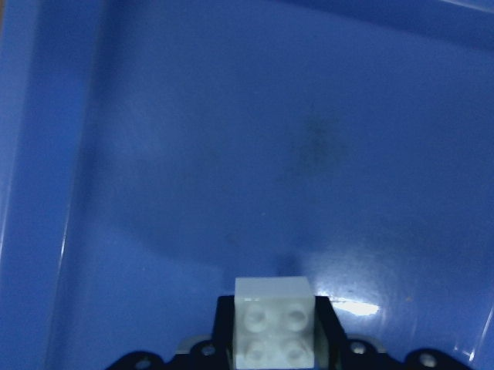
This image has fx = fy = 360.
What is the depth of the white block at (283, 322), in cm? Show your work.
Physical span: about 3.1 cm
Edges: (235, 322), (312, 322)
Span in the image = 312 - 235 = 77 px
Depth = focal length * physical span / span in the image = 360 * 3.1 / 77 = 14.5 cm
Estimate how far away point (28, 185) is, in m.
0.151
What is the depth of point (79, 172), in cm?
17.5
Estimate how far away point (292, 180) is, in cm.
17.6
